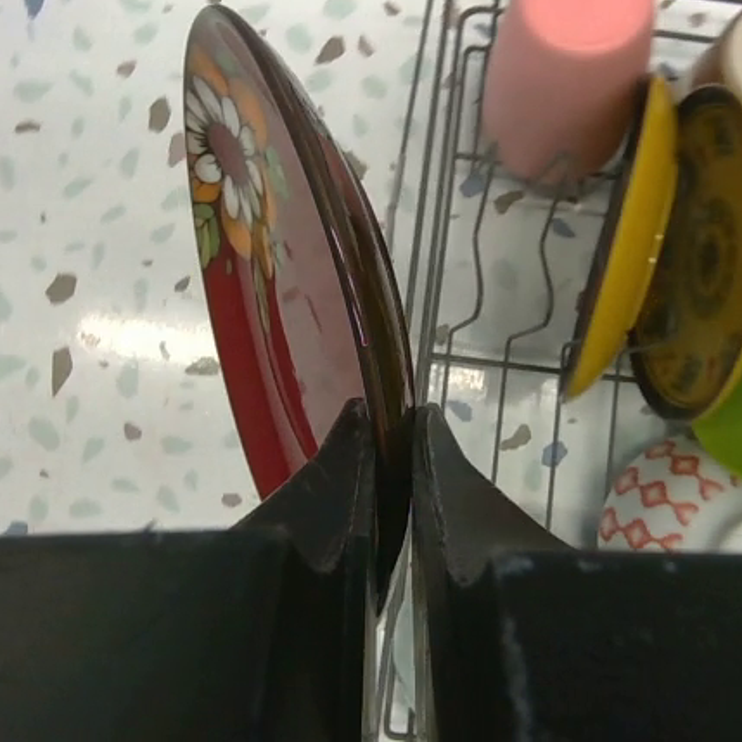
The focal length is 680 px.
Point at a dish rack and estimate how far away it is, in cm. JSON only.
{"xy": [488, 249], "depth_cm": 38.7}
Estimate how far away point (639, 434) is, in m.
0.378
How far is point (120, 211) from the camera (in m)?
0.383
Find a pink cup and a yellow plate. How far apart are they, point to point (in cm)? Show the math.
Pink cup: pixel (569, 54), depth ≈ 26.6 cm
Yellow plate: pixel (635, 222), depth ≈ 25.2 cm
Offset across the image ≈ 7.2 cm
Depth offset = 26.6 − 25.2 = 1.4 cm
Total distance = √(offset across the image² + depth offset²) = √(7.2² + 1.4²) = 7.3 cm
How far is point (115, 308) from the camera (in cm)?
37.7
